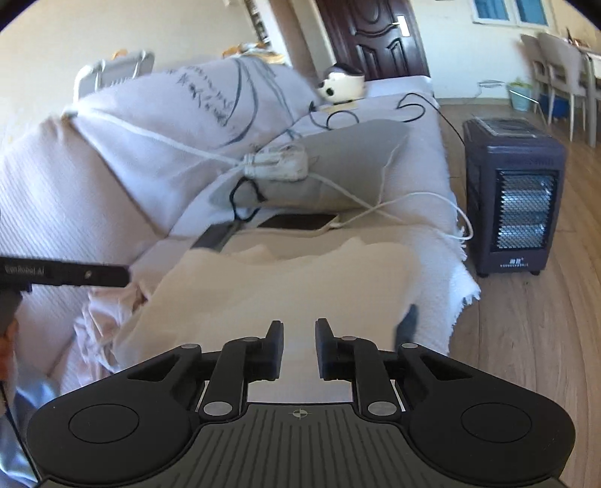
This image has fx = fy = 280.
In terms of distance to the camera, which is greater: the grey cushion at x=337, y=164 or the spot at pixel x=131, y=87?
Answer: The spot at pixel x=131, y=87 is the more distant one.
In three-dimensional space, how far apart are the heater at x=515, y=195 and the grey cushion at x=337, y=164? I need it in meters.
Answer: Roughly 0.473m in a straight line.
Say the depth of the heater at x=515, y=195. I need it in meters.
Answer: 0.538m, roughly.
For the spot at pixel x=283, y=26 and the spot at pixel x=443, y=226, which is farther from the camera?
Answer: The spot at pixel x=283, y=26 lies farther out.
